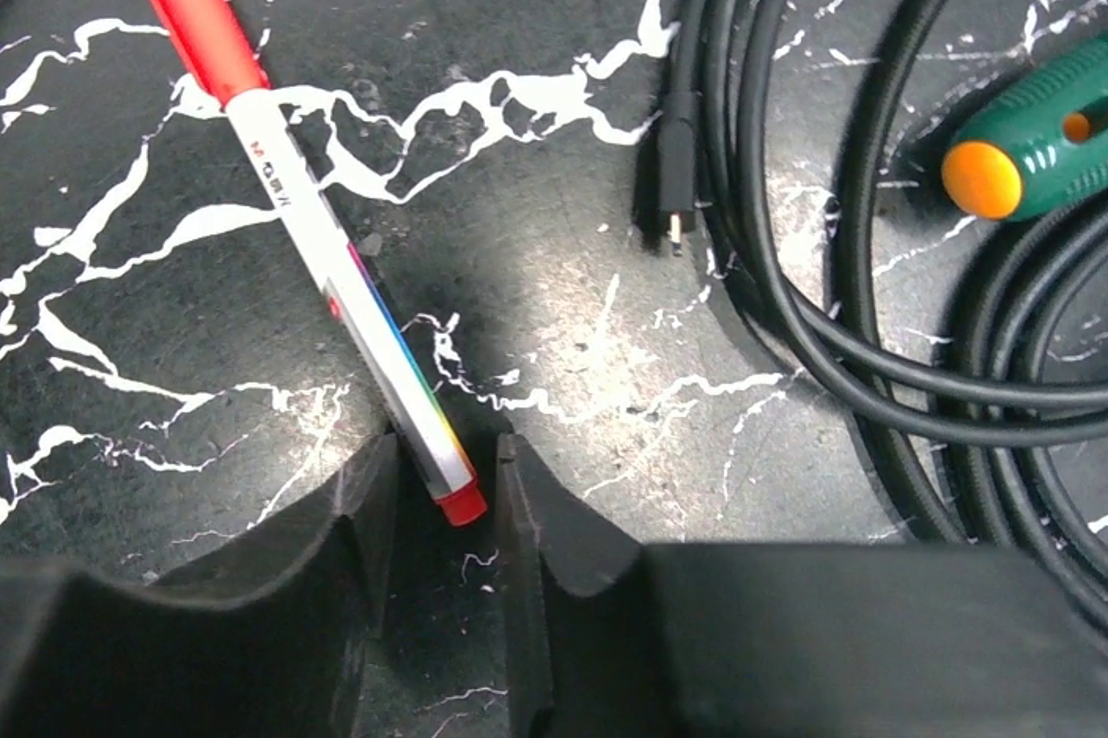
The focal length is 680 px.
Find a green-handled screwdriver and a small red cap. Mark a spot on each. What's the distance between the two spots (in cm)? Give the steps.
Green-handled screwdriver: at (1050, 143), depth ≈ 12.5 cm
Small red cap: at (197, 18), depth ≈ 13.9 cm
Gap in the image plane ≈ 16.6 cm
Depth gap = 13.9 − 12.5 = 1.4 cm
Straight-line distance = √(gap in the image plane² + depth gap²) = √(16.6² + 1.4²) = 16.7 cm
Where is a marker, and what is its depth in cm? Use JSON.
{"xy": [387, 359], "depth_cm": 14.1}
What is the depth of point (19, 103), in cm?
14.7
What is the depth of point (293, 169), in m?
0.138
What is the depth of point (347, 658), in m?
0.089
